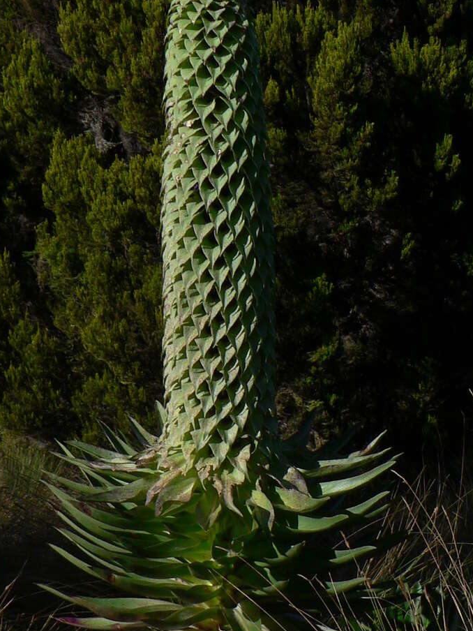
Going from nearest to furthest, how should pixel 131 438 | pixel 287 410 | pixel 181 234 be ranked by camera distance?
pixel 181 234, pixel 131 438, pixel 287 410

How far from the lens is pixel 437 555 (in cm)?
359

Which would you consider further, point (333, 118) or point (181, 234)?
point (333, 118)

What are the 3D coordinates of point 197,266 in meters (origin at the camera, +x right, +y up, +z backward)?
(-0.09, 0.11, -2.52)

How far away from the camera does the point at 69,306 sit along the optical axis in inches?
219

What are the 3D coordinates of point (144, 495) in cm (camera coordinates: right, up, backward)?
(-23, -45, -270)

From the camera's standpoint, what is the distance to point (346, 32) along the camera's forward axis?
17.0ft

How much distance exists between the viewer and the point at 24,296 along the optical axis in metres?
5.85

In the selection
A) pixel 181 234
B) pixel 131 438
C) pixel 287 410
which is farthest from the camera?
pixel 287 410

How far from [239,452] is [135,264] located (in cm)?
279

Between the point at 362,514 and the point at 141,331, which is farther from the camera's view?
the point at 141,331

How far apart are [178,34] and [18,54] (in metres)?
3.55

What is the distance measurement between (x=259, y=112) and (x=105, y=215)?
8.93ft

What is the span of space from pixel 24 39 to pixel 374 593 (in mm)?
4365

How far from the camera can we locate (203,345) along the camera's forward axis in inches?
101

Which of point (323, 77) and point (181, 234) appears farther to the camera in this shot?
point (323, 77)

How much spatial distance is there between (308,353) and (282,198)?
801mm

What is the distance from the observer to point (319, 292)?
532 cm

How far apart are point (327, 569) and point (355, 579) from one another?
0.26 meters

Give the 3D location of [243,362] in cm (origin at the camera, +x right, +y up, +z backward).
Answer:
(2, -11, -257)

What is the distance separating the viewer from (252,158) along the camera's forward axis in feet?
8.14

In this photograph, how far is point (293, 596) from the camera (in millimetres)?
2680

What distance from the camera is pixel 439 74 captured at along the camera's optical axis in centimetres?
555
